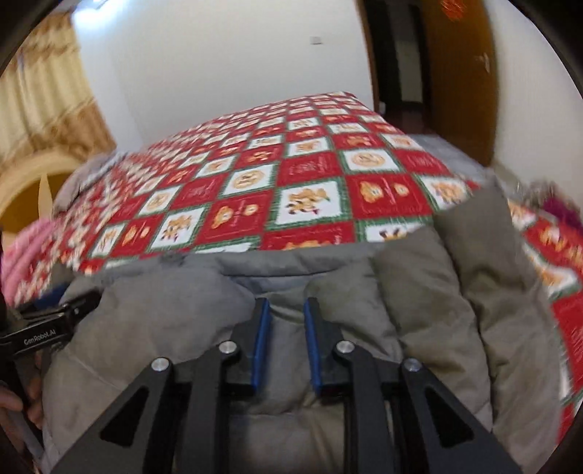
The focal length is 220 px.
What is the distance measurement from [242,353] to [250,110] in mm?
1148

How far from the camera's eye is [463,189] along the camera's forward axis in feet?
0.725

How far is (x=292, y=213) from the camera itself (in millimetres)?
251

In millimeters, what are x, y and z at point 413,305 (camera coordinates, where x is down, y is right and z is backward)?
(33, 74, -112)

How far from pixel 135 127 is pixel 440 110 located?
10.506 feet

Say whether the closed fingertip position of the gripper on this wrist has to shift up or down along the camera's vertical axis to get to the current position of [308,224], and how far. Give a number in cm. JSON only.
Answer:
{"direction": "up", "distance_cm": 6.2}

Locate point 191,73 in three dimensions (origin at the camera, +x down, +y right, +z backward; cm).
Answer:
(-157.2, -85.2, -142.1)

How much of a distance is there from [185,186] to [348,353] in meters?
0.406

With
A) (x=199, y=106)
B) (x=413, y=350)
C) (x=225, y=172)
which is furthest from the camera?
(x=199, y=106)

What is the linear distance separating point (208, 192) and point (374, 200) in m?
0.252

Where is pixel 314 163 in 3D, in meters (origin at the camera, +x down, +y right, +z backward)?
(-0.131, 0.043, -0.327)

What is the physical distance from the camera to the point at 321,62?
141.0cm

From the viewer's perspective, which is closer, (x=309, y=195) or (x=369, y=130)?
(x=309, y=195)

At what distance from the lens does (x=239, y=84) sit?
61.06 inches

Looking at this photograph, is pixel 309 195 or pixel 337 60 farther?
pixel 337 60

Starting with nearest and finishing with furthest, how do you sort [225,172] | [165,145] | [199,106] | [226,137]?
[225,172], [226,137], [165,145], [199,106]

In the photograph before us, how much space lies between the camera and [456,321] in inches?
3.81

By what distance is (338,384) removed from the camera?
6.4 centimetres

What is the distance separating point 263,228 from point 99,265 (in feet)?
0.953

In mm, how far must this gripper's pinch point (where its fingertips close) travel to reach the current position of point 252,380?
67

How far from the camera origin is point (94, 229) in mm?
399

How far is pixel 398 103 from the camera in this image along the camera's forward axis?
8.683ft

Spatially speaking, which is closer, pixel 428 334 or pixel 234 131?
pixel 428 334

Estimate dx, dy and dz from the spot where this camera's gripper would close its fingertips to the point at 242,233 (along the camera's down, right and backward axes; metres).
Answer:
(-0.053, -0.049, -0.118)

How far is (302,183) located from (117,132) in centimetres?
220.3

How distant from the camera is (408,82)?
2384 millimetres

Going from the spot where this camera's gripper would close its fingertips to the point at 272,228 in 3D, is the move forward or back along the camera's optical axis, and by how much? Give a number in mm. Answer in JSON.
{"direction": "forward", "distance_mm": 111}
